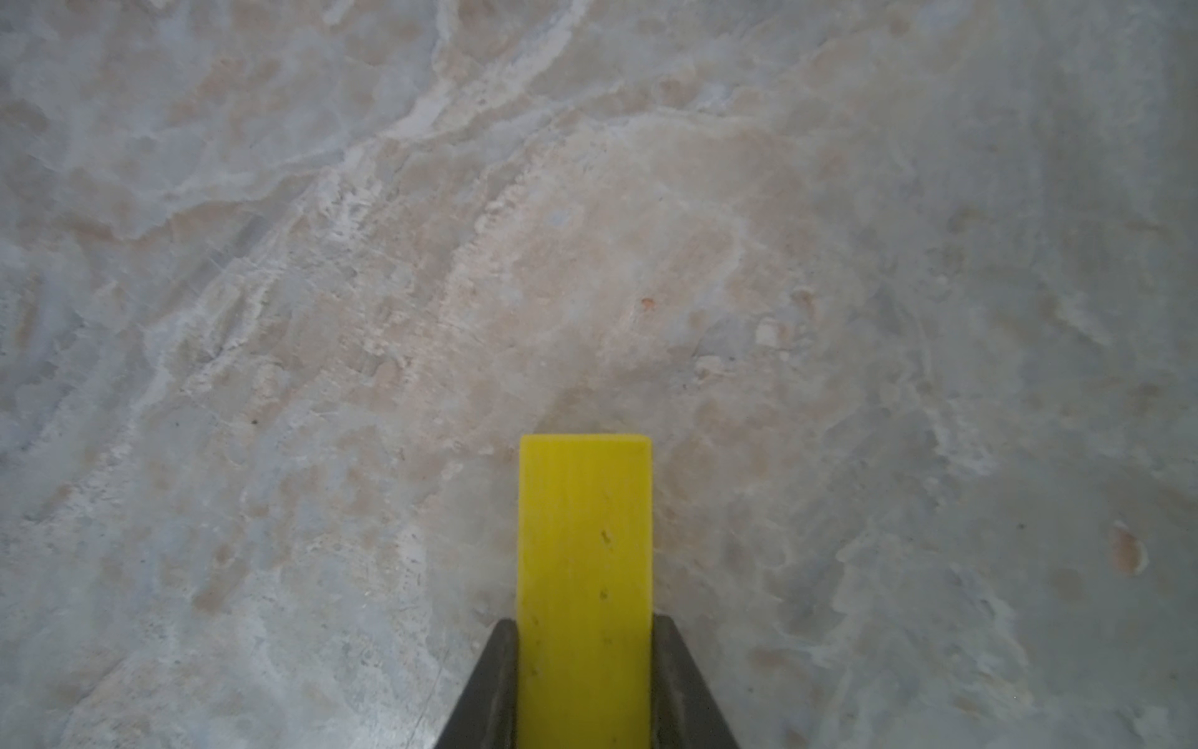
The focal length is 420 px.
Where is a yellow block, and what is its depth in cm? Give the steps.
Location: (584, 573)
Edges: (517, 591), (651, 592)
Apparent span = √((651 - 517)² + (592 - 591)²) = 134 px
Actual span ≈ 2.7 cm
Depth = focal length × actual span / apparent span = 420 × 2.7 / 134 = 8.5 cm
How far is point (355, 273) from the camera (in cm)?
11.5
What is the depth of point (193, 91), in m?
0.12
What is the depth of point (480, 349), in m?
0.11
